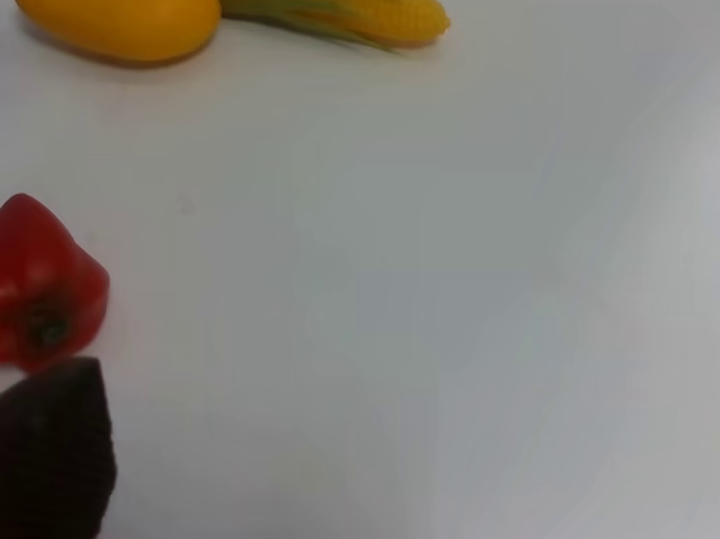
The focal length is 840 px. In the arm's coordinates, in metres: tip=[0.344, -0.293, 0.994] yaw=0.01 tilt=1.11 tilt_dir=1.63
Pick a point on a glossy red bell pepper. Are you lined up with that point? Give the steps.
Glossy red bell pepper: pixel (53, 286)
Spot straight below the gripper: below the picture
Offset right in the picture ≈ -0.172 m
Offset up in the picture ≈ 0.152 m
Picture right, in the arm's axes = (cos(yaw), sin(yaw)) = (cos(0.01), sin(0.01)) = (1.000, 0.010)
Picture up, in the arm's axes = (-sin(yaw), cos(yaw)) = (-0.010, 1.000)
Move = offset right * picture right + offset up * picture up = -0.172 * (1.000, 0.010) + 0.152 * (-0.010, 1.000) = (-0.174, 0.150) m
Target = tip + move = (0.344, -0.293) + (-0.174, 0.150) = (0.170, -0.143) m
Length of the move = sqrt((-0.174)^2 + 0.150^2) = 0.230 m
Lined up (within 0.02 m)? 0.230 >= 0.02, so no
